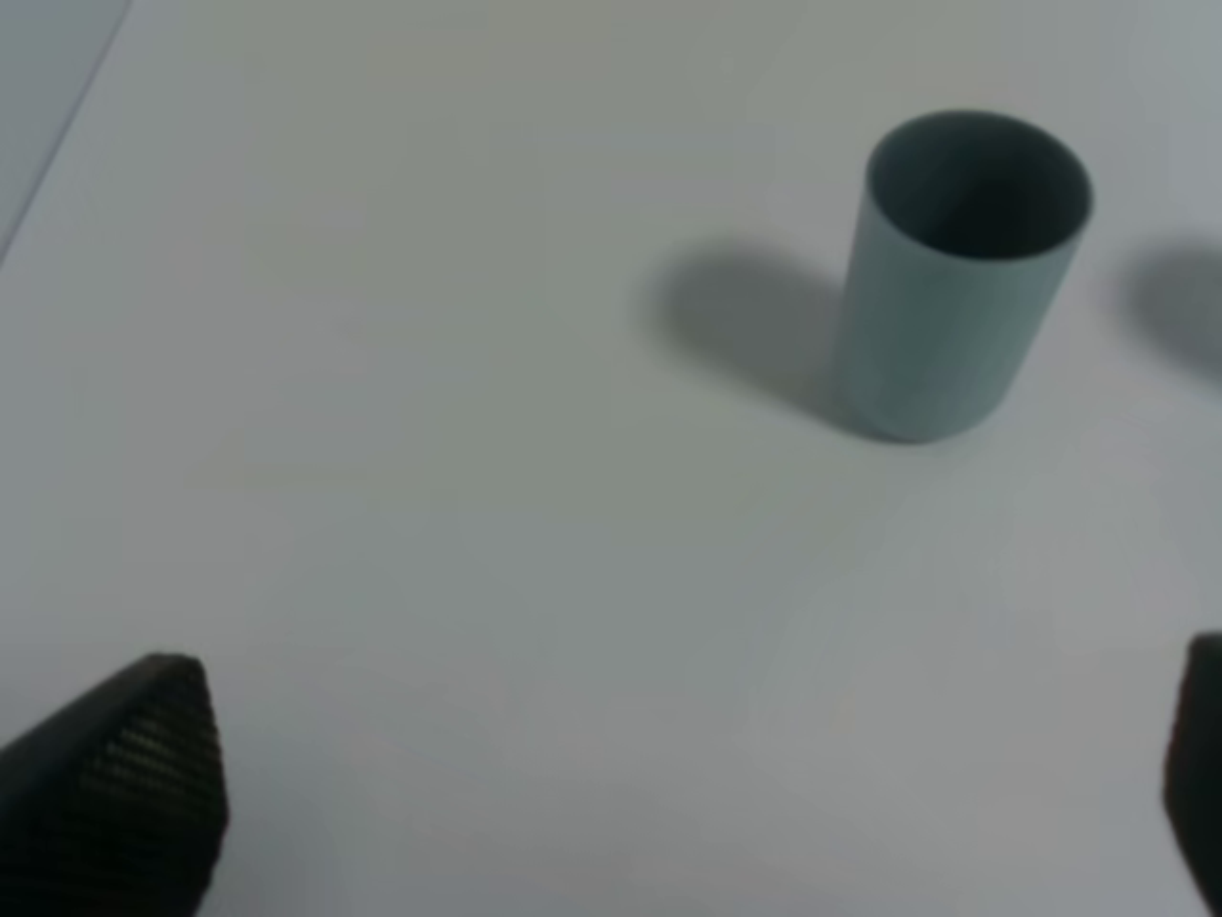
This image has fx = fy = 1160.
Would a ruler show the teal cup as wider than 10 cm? no
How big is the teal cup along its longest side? 11.3 cm
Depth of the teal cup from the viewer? 33.9 cm
